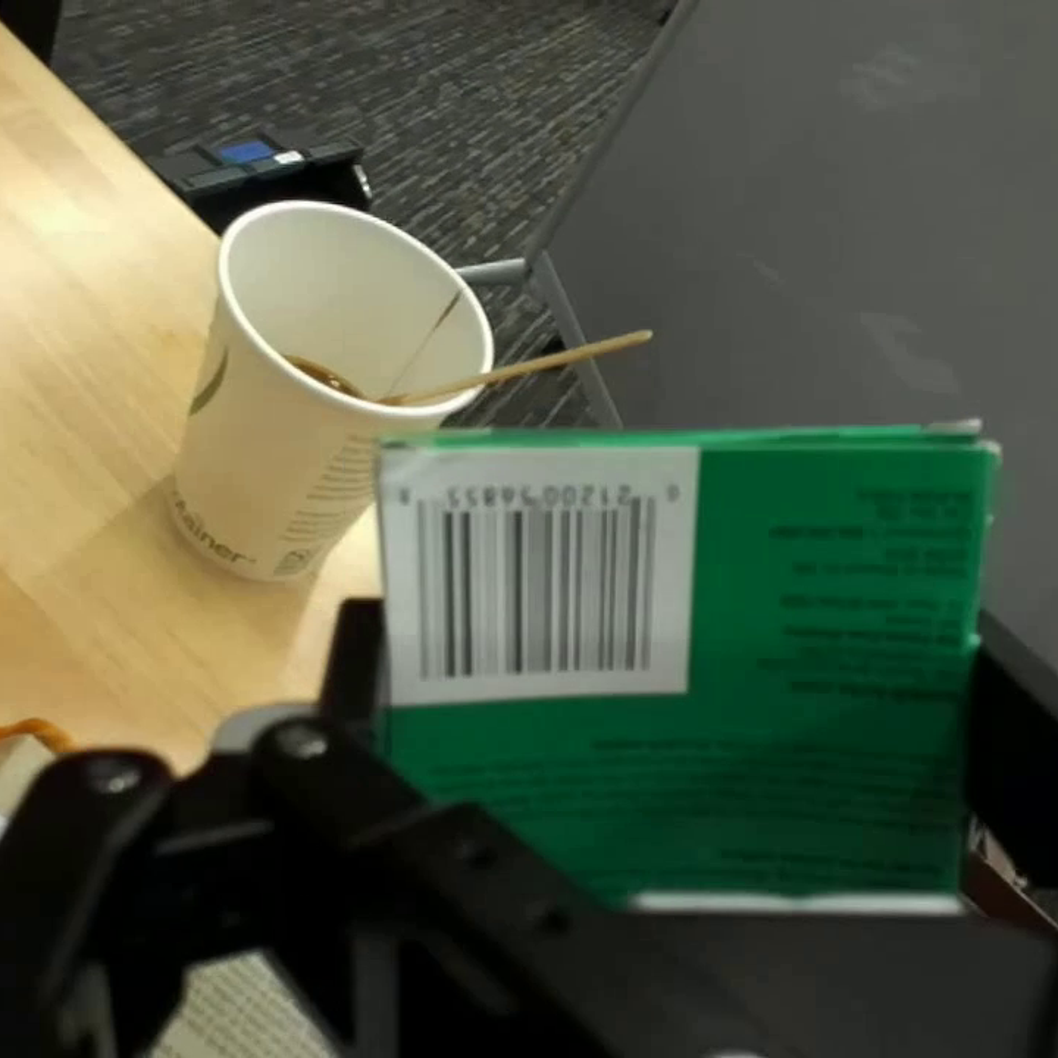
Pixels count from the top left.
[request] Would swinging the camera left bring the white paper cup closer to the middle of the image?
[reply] yes
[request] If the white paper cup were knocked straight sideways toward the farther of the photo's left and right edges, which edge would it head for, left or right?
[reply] right
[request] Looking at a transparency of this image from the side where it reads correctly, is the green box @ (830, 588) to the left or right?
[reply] right
